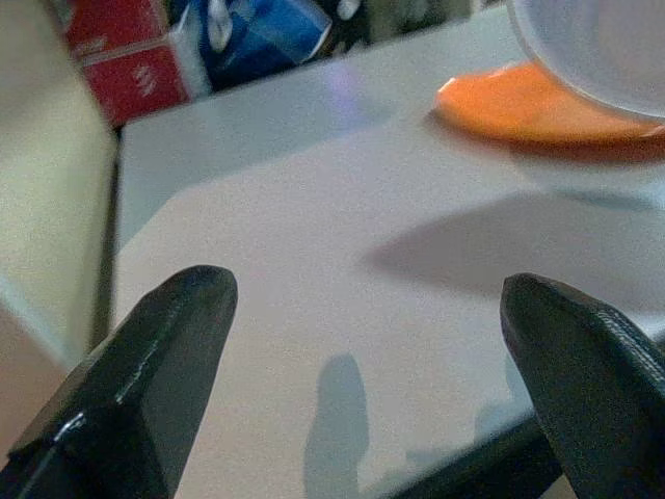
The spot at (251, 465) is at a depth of 154 millimetres.
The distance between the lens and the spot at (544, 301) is 85 millimetres.
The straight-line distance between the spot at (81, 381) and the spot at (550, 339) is 80 millimetres.
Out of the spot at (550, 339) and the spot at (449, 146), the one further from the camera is the spot at (449, 146).
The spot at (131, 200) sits 407 millimetres from the camera.
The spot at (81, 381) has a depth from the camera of 59 millimetres.
